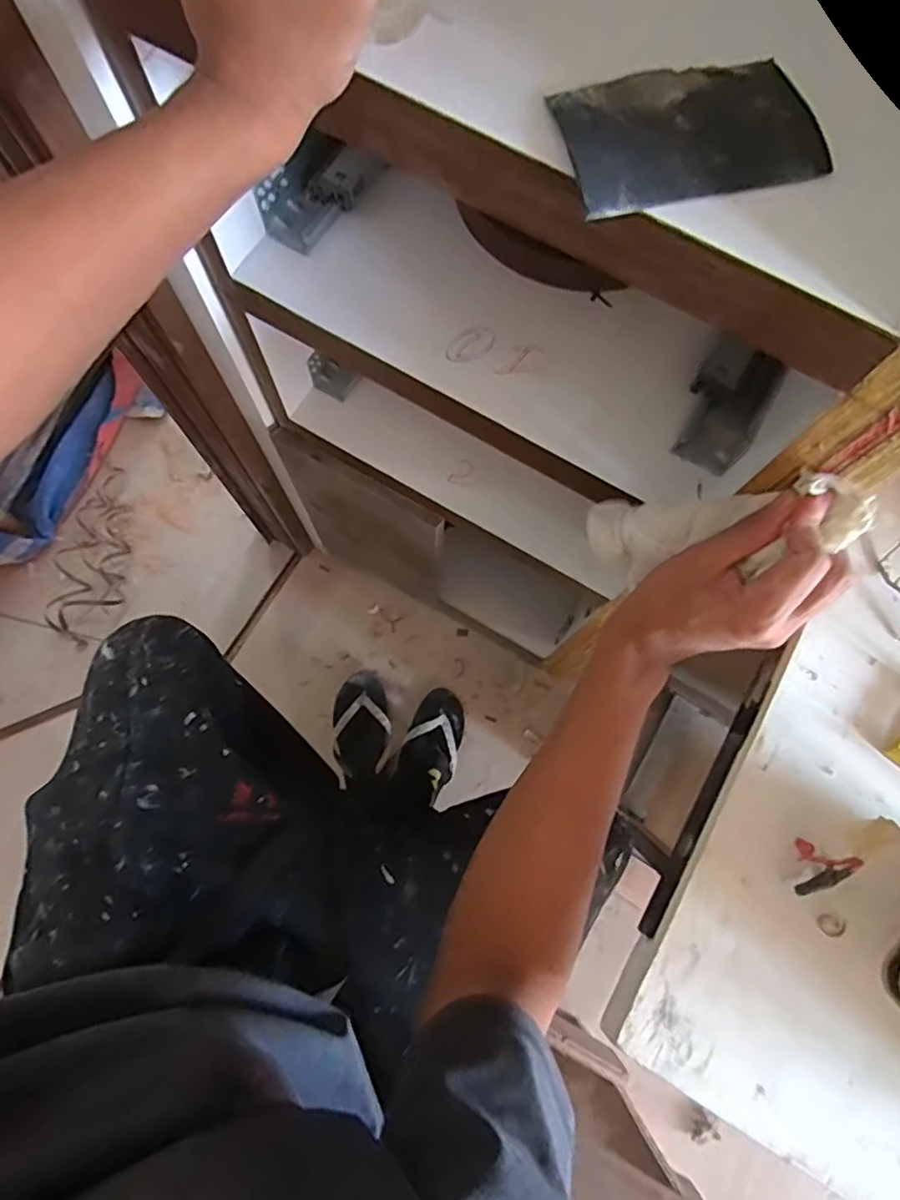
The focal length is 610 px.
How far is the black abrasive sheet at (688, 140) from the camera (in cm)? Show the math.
Opposite edges: (568, 156), (812, 110)
Actual size ≈ 11.2 cm
Size in the image = √((812 - 568)² + (156 - 110)²) = 248 px
Distance = focal length · actual size / size in the image = 610 · 11.2 / 248 = 27.5 cm
